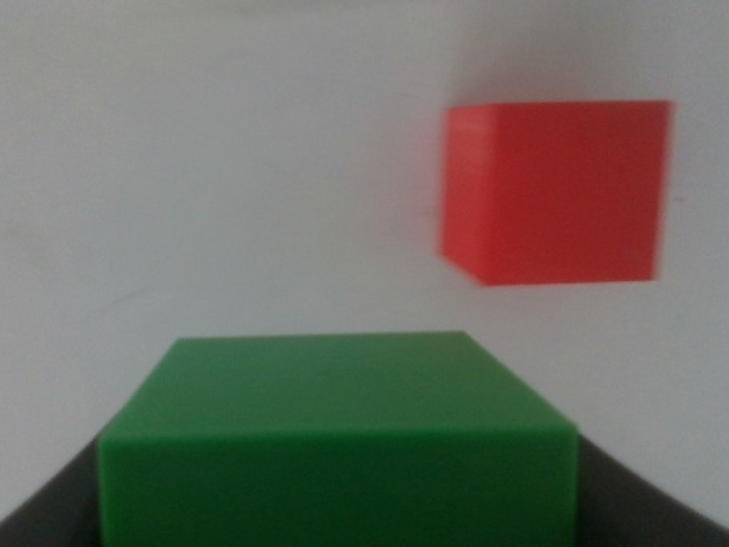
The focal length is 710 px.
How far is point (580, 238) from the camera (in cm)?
18.7
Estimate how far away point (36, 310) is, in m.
0.227
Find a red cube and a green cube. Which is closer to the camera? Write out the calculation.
Red cube: pixel (558, 192), depth ≈ 18.2 cm
Green cube: pixel (338, 444), depth ≈ 9.3 cm
Depths: 9.3 < 18.2
Closer to the camera: green cube
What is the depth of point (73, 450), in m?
0.236
